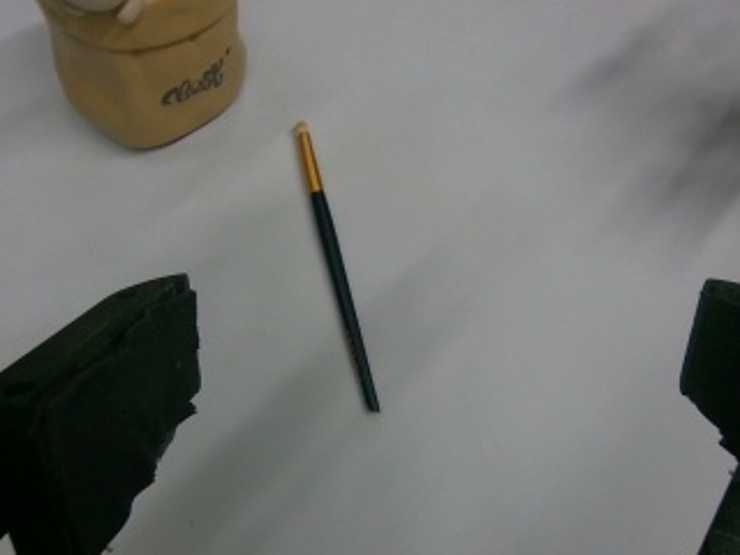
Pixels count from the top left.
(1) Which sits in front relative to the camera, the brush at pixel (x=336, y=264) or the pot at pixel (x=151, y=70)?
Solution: Pretty sure it's the pot.
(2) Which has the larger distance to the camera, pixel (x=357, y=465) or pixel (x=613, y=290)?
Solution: I'd go with pixel (x=613, y=290).
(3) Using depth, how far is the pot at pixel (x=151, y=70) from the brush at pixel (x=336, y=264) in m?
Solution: roughly 0.111m
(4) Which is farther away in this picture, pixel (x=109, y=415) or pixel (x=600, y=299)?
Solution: The farther one is pixel (x=600, y=299).
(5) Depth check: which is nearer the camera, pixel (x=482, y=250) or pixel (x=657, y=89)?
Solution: The nearer one is pixel (x=482, y=250).
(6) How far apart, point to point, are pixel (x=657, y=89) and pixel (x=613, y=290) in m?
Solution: 0.167m or so.
